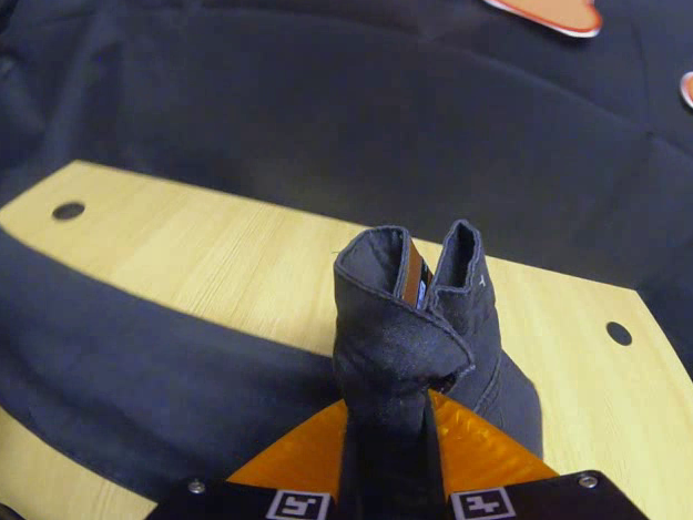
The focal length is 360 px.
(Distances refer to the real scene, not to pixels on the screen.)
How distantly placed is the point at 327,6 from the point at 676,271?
2.497ft

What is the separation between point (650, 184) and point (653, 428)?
38.5 cm

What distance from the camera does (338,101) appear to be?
391 millimetres

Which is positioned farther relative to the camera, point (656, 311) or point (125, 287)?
point (656, 311)

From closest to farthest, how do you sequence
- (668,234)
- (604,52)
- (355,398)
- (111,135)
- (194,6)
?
(355,398) → (604,52) → (194,6) → (668,234) → (111,135)

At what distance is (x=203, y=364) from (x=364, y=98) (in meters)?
0.360

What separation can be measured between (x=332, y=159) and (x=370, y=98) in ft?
0.353

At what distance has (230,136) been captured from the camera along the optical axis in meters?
0.454

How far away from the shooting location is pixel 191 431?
0.204 m

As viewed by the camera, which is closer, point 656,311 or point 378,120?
point 378,120

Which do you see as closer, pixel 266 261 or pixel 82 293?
pixel 82 293

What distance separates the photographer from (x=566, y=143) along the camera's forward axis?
35.8cm

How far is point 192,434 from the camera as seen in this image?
0.664 feet

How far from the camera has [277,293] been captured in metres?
0.373

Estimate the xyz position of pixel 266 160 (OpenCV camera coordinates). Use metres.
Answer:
(-0.114, -0.156, 0.471)

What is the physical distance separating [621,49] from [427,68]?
9.60 inches

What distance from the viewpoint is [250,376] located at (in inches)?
10.15

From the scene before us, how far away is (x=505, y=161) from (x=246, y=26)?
1.257ft

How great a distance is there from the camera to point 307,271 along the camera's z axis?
0.413 metres

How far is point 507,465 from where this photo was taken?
8.0 cm

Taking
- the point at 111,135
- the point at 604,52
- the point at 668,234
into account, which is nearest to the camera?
the point at 604,52

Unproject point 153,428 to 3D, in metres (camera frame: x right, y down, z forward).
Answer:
(-0.140, 0.134, 0.197)

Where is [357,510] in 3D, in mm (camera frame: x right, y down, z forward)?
(0, 75, 71)
